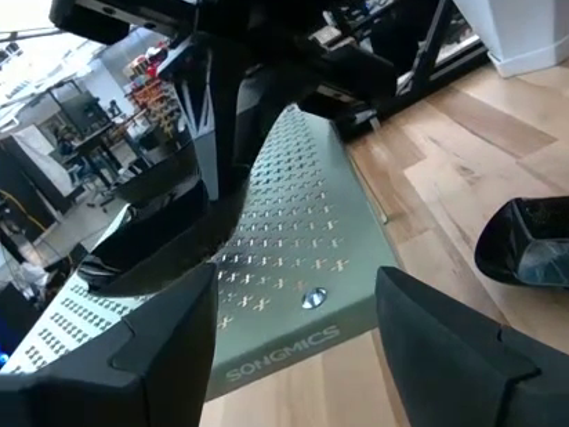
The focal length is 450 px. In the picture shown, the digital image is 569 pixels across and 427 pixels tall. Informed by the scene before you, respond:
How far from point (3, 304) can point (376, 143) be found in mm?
3422

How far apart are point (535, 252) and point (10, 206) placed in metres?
4.158

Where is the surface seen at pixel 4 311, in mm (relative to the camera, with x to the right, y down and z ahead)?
(-2042, 716, 3154)

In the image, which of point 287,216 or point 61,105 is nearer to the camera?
point 287,216

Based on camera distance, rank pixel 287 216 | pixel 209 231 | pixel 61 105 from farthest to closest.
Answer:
pixel 61 105 → pixel 287 216 → pixel 209 231

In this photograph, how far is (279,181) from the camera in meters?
0.283

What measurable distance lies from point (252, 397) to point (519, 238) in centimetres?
24.0

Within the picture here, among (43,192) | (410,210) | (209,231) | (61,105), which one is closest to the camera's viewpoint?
(209,231)

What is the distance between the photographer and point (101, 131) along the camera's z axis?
4.348 m

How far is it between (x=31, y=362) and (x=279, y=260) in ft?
0.582

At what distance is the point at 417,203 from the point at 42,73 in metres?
5.200

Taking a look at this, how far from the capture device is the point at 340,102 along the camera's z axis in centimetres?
28.9

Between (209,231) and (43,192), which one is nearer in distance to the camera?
(209,231)

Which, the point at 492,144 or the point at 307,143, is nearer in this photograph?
the point at 307,143

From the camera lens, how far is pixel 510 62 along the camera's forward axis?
581mm

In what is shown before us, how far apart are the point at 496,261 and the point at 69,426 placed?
0.326 metres

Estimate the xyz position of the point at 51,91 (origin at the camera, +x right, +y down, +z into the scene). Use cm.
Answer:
(-234.5, -122.4, 436.4)

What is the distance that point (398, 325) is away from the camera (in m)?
0.094

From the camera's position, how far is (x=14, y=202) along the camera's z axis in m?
3.645

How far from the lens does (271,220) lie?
0.787 ft

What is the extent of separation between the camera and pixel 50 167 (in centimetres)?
409.0

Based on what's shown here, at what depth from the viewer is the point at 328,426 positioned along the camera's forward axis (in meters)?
0.306

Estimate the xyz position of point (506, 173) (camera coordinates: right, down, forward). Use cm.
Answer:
(20.9, -3.8, 43.0)
